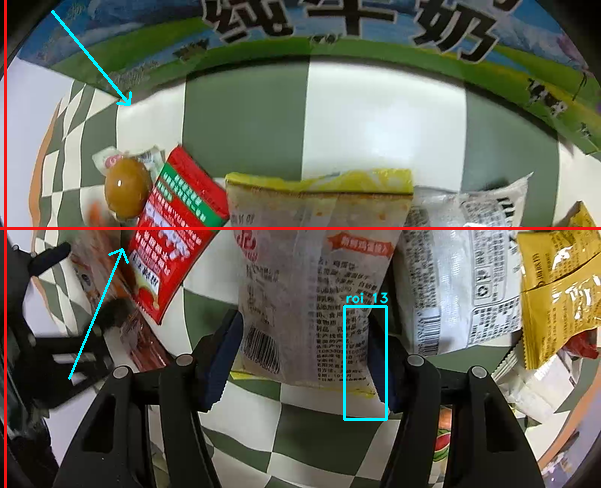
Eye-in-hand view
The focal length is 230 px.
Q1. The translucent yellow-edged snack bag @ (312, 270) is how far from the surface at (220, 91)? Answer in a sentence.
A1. Taking depth into account, the surface at (220, 91) and the translucent yellow-edged snack bag @ (312, 270) are 0.097 m apart.

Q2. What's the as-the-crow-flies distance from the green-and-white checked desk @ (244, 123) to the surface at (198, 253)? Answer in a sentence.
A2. From the green-and-white checked desk @ (244, 123) to the surface at (198, 253) it is 0.069 m.

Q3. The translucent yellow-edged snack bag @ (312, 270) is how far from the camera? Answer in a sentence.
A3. Relative to the camera, the translucent yellow-edged snack bag @ (312, 270) sits at a depth of 0.090 m.

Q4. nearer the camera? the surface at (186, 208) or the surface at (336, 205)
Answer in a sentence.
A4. Out of the surface at (186, 208) and the surface at (336, 205), closest to the camera is the surface at (336, 205).

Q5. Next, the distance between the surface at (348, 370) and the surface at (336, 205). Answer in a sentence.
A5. The distance from the surface at (348, 370) to the surface at (336, 205) is 0.073 m.

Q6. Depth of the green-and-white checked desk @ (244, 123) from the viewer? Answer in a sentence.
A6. The green-and-white checked desk @ (244, 123) lies at roughly 0.090 m from the camera.

